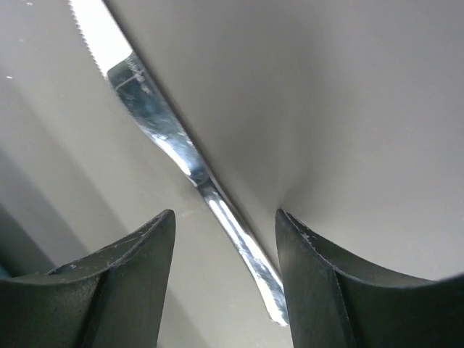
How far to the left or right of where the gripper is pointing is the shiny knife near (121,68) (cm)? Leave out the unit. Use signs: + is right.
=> -5.0
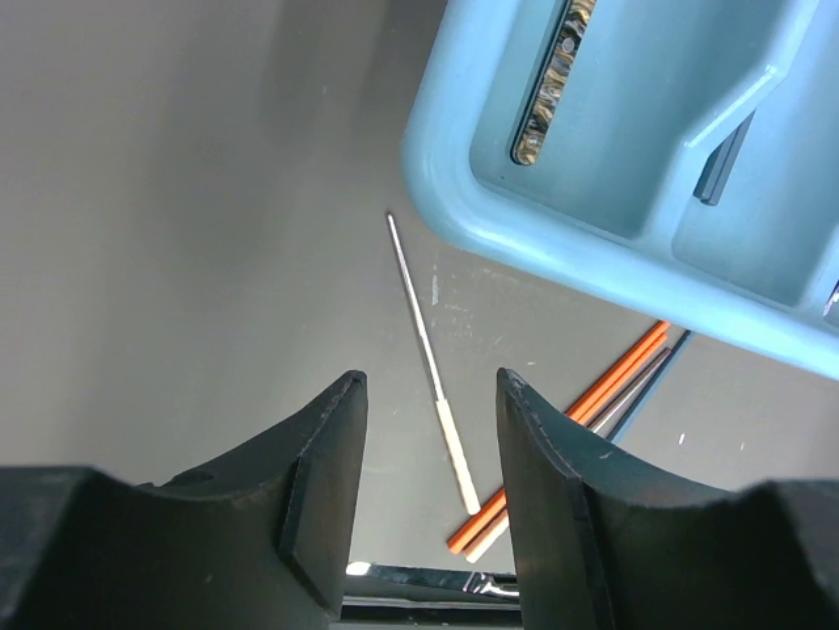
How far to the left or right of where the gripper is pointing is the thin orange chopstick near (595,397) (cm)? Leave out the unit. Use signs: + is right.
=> 10.2
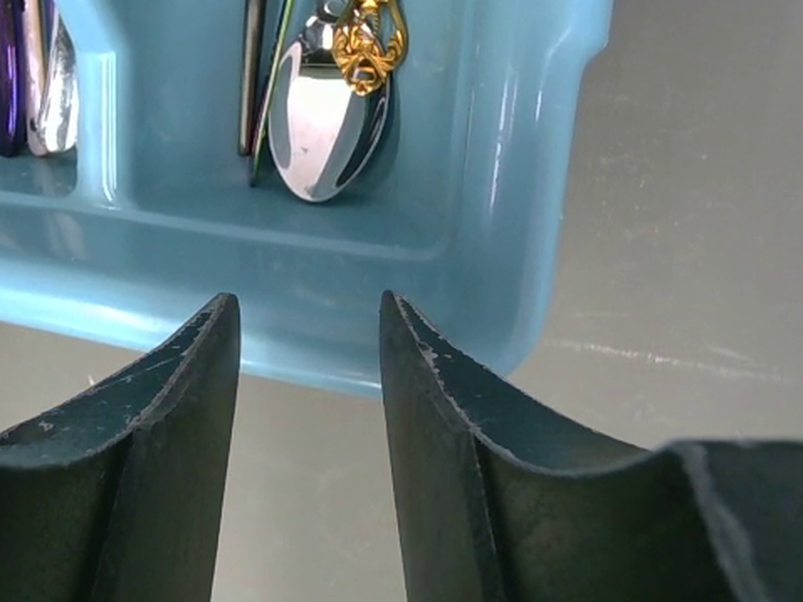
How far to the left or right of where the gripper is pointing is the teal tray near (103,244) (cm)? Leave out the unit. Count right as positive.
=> -6.2
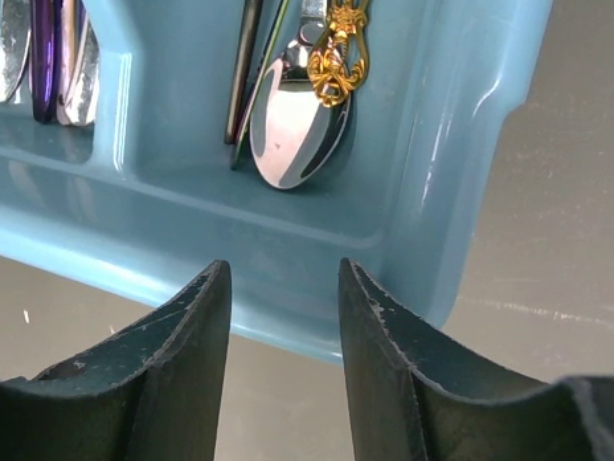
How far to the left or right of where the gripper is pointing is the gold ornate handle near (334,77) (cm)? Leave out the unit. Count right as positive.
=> 1.9
